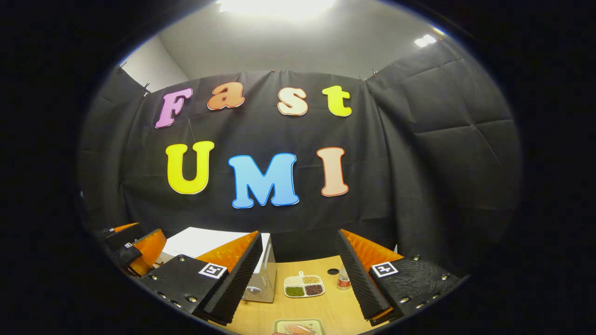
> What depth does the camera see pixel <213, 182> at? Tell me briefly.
Estimated at 66.3 centimeters.
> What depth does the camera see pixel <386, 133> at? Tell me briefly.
Estimated at 70.1 centimeters.
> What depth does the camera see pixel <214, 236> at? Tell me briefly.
Estimated at 46.9 centimeters.
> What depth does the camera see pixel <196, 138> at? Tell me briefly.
Estimated at 64.5 centimeters.
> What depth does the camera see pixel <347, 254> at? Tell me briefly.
Estimated at 10.3 centimeters.
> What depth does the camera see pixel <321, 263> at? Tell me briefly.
Estimated at 59.7 centimeters.
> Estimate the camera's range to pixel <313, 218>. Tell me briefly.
About 73.9 centimeters.
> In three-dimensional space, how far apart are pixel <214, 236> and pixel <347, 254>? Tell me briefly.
About 56.9 centimeters, straight-line.
